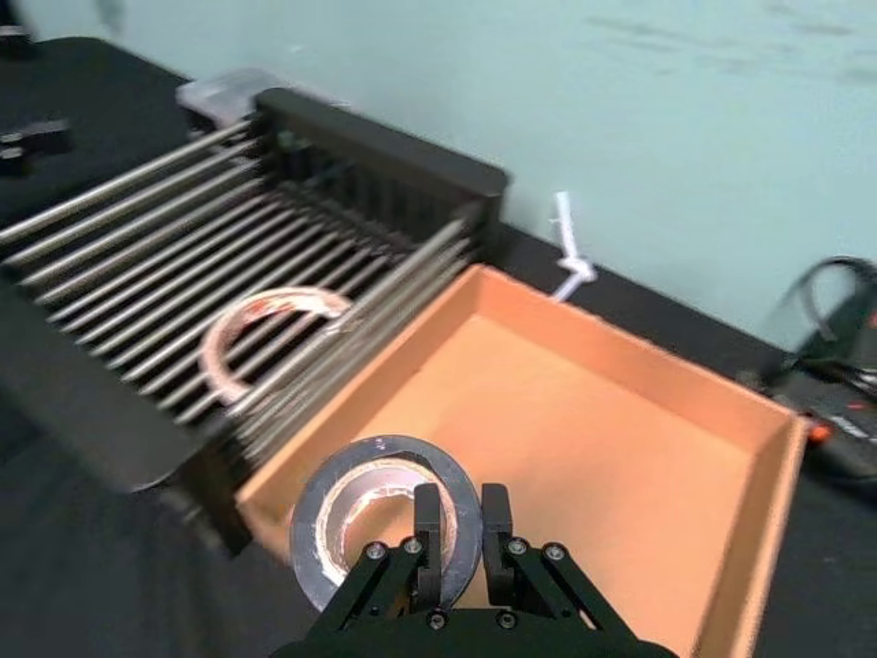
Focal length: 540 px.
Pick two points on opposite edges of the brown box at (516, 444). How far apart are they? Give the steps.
True size ≈ 21.2 cm
Opposite edges: (333, 400), (787, 510)
Apparent size = √((787 − 333)² + (510 − 400)²) = 467 px
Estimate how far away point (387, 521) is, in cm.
26.5
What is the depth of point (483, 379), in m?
0.328
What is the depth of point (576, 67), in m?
0.342
